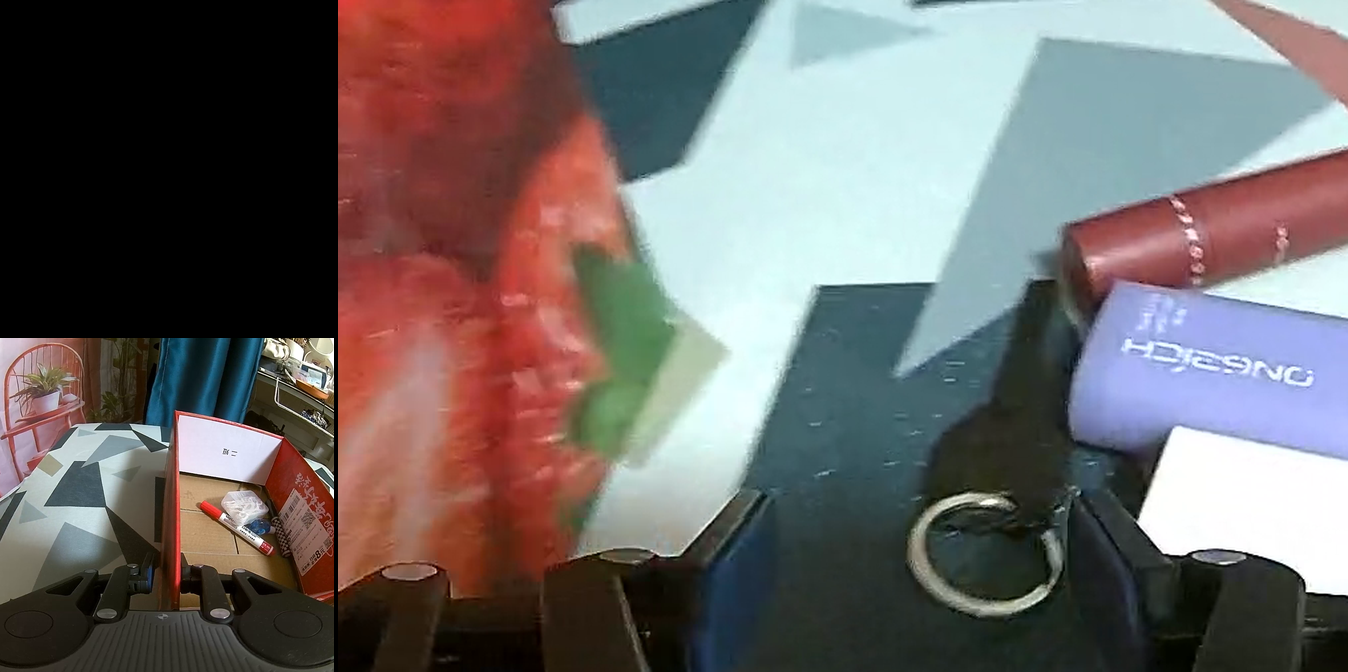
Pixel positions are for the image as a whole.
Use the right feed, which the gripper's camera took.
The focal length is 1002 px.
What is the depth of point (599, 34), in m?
0.404
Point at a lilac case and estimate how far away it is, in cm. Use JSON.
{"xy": [1291, 392], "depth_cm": 18.0}
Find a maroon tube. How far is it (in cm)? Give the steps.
Position in the image: (1251, 228)
Opposite edges: (1235, 176), (1264, 272)
Span in pixels = √((1264 − 1235)² + (272 − 176)²) = 100 px
Physical span ≈ 2.3 cm
Distance from the camera = focal length × physical span ÷ span in pixels = 1002 × 2.3 ÷ 100 = 23.0 cm
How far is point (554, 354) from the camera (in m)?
0.194
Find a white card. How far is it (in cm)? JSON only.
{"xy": [1277, 526], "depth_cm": 15.6}
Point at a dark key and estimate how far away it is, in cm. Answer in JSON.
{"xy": [1017, 412], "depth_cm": 21.5}
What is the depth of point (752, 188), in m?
0.297
